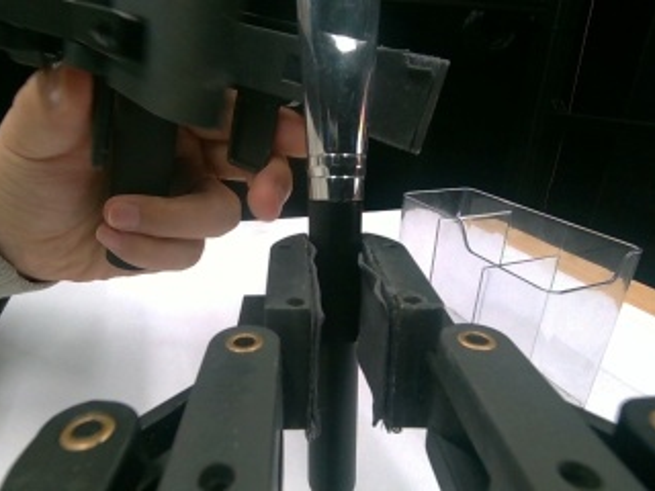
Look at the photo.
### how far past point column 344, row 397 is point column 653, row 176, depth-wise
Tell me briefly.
by 118.6 cm

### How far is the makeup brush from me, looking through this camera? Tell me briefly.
Roughly 8.5 cm from the viewpoint.

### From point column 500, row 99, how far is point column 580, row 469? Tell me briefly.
It's about 143.8 cm.

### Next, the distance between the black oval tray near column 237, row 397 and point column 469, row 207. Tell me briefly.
No black oval tray in view, so I can't say.

